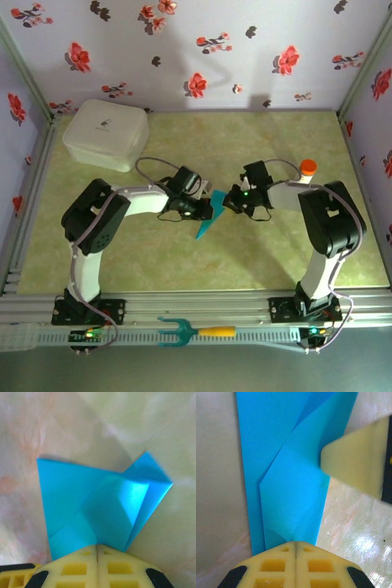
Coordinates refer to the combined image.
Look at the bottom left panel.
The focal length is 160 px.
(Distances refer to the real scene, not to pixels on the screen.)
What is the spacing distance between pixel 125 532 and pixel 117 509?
1.2 cm

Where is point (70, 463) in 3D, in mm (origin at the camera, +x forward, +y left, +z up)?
(88, 15, 15)

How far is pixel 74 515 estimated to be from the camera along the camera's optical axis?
0.098 m

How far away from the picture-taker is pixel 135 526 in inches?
2.84

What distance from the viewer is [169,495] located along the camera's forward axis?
60mm

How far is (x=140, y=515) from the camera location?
0.227ft

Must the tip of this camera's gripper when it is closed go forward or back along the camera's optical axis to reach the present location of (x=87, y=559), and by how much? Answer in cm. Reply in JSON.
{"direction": "back", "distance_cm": 2.0}

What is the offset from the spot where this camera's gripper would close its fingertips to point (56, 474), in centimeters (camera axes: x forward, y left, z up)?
(0.4, 2.5, 4.6)

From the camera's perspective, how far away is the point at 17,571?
0.127m

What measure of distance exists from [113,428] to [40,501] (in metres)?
0.082

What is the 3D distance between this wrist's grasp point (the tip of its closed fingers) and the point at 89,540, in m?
0.008

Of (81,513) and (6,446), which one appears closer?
(81,513)

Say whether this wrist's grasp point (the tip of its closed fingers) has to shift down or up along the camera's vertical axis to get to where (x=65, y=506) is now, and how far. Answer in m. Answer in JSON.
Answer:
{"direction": "up", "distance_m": 0.026}

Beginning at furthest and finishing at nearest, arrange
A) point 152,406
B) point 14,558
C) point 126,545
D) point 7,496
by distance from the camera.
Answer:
point 14,558 > point 7,496 > point 126,545 > point 152,406

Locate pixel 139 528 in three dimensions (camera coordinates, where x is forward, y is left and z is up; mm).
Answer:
(71, -18, -17)

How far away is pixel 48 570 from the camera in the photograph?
0.208 ft

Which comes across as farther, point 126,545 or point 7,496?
point 7,496

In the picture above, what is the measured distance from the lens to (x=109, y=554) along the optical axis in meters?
0.078

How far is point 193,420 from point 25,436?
0.324ft

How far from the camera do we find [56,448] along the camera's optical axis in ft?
0.298

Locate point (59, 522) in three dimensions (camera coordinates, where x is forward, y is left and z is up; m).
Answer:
(0.112, 0.027, -0.023)

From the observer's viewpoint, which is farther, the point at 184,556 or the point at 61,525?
the point at 61,525

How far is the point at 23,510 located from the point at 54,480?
0.221ft

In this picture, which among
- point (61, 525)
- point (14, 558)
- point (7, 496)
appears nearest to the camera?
point (61, 525)

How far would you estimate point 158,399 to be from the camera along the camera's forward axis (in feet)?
0.173

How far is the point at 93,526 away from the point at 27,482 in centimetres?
7.0
